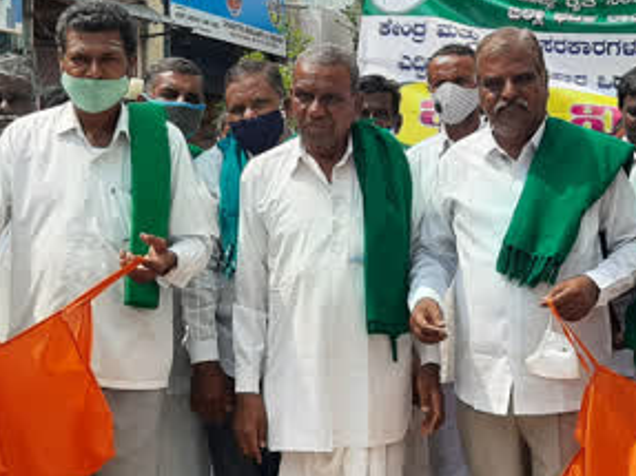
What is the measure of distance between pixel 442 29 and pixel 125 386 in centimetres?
395

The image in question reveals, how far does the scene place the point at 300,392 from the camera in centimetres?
377

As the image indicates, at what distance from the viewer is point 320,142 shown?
3833 millimetres

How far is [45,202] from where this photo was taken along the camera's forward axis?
3745 millimetres

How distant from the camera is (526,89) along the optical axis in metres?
3.62

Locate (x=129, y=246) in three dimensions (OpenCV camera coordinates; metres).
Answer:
(-0.57, 0.03, 3.71)

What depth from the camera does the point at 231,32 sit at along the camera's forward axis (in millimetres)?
19296

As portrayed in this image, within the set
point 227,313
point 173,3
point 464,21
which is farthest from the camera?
point 173,3

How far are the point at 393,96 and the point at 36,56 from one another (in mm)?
10319

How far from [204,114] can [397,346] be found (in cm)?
168

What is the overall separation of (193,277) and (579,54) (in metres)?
3.87

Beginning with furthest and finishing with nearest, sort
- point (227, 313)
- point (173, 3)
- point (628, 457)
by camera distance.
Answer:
point (173, 3) > point (227, 313) > point (628, 457)

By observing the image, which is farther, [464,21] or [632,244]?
[464,21]

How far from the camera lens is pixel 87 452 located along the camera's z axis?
3430 millimetres

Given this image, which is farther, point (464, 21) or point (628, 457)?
point (464, 21)

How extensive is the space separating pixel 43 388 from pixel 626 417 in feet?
5.40

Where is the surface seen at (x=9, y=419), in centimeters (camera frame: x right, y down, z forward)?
(-83, 49, 331)

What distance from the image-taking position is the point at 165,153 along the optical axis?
3.83 m

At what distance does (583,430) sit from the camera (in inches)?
132

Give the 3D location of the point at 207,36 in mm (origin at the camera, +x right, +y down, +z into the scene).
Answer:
(-1691, -3129, 18500)

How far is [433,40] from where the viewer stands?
7094 millimetres

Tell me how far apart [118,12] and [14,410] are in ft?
4.36
